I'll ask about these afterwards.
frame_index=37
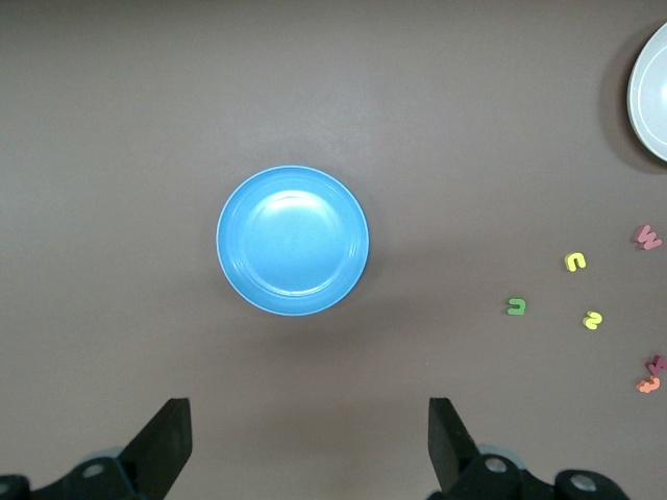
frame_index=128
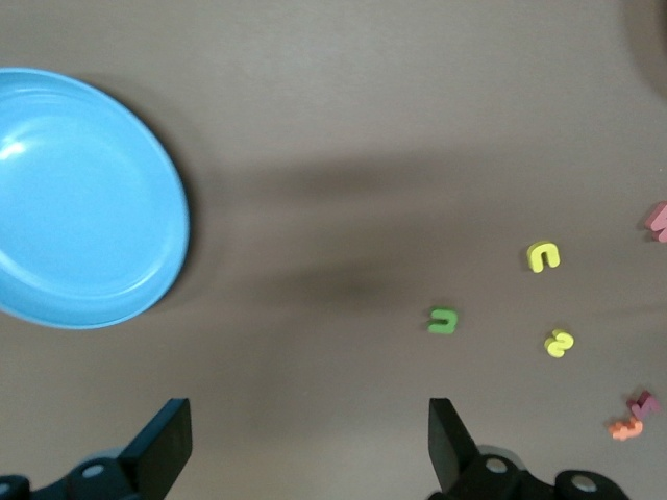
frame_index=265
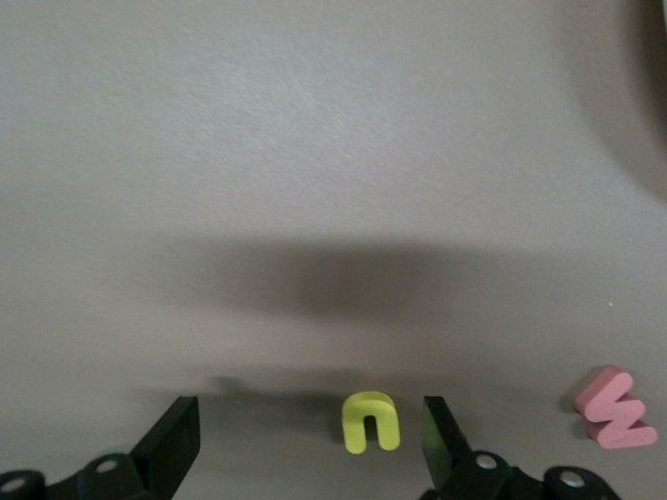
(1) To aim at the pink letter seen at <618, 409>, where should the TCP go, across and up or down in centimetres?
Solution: Slide 12.9 cm right and 0.3 cm down.
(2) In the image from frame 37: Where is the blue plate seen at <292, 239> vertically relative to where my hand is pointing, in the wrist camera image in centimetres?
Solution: Offset is 5.0 cm up.
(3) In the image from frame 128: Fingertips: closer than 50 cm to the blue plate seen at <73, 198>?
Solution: Yes
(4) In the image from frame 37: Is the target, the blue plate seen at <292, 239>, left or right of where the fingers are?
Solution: Left for the blue plate seen at <292, 239>.
